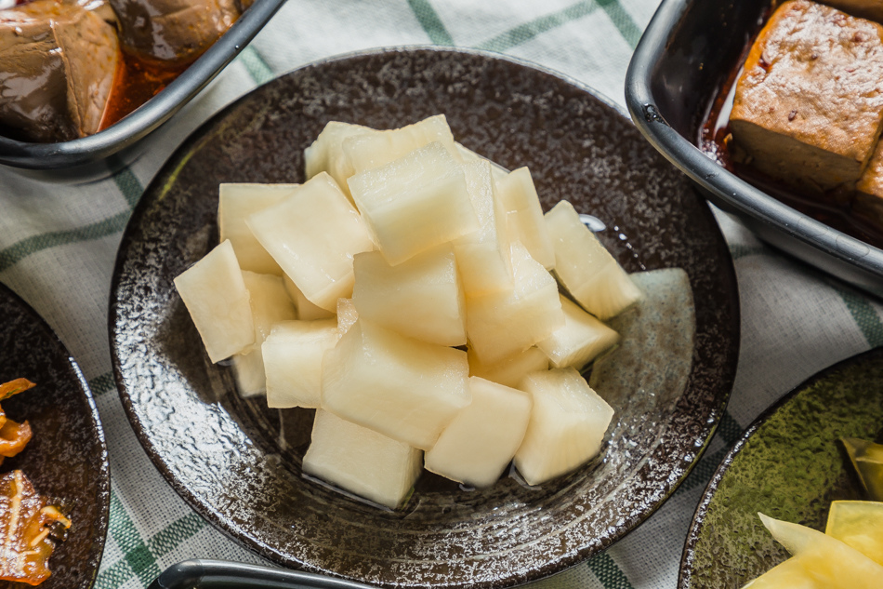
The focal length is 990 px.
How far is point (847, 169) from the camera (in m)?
0.214
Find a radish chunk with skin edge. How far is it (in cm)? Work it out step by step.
Location: (394, 382)
Edge pixels: (322, 364), (468, 403)
Apparent size = sqrt((468 - 322)^2 + (403 - 364)^2) = 151 px
Real size: about 3.2 cm
Depth = focal length * real size / apparent size = 990 * 3.2 / 151 = 21.0 cm
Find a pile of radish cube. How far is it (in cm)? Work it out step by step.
Location: (413, 313)
Edge pixels: (219, 231), (610, 409)
Apparent size = sqrt((610 - 219)^2 + (409 - 231)^2) = 430 px
Real size: about 9.4 cm
Depth = focal length * real size / apparent size = 990 * 9.4 / 430 = 21.6 cm
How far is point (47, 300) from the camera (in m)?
0.250
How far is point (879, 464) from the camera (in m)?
0.213
